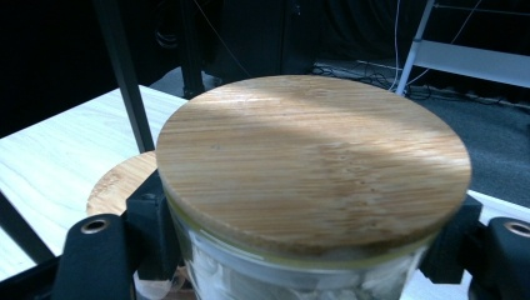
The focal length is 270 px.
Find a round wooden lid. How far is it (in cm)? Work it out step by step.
Pixel: (314, 166)
Endpoints: (158, 166), (469, 166)
Size in pixels = 469 - 158 = 311 px
Actual size ~ 7.1 cm
Distance from the camera = focal length * actual size / size in pixels = 270 * 7.1 / 311 = 6.2 cm
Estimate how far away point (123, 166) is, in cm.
15.9
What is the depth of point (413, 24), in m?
1.596
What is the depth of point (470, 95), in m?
1.773
